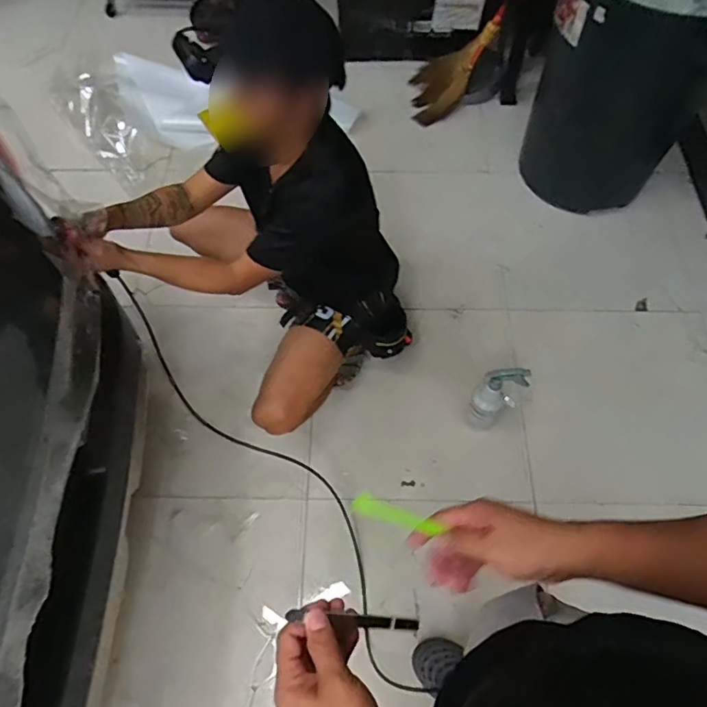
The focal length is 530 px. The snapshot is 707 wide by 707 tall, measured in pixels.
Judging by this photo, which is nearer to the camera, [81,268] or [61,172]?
[81,268]

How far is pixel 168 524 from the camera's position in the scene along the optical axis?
1320 mm

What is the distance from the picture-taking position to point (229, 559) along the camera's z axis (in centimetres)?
131.5

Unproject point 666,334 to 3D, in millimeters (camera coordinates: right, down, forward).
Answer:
(892, -54, 1511)

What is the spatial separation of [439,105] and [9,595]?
251.5cm

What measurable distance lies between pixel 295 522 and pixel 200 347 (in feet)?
1.98

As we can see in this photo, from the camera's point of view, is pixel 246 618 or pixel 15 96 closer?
pixel 246 618

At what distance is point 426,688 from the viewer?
1.13m

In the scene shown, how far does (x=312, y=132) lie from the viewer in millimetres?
1078

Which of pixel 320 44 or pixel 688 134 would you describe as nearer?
pixel 320 44

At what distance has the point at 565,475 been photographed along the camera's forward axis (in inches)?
56.30

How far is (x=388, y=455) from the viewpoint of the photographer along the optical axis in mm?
1442

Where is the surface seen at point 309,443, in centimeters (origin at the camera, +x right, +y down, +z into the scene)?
(-11.8, 24.0, 141.2)

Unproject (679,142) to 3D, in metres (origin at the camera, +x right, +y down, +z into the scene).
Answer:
(1.161, -0.750, 1.886)

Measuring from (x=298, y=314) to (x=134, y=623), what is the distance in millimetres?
803

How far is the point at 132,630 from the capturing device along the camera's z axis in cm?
118.6

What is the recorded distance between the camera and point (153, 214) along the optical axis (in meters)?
1.11

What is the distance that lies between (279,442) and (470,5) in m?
2.02

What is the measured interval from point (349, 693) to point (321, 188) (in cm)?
97.2

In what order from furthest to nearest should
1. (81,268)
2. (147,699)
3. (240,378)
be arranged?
(240,378), (147,699), (81,268)

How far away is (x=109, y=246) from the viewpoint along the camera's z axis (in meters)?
0.93

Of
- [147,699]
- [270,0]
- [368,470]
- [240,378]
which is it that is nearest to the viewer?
[270,0]

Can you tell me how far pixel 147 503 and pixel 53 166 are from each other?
1.31m
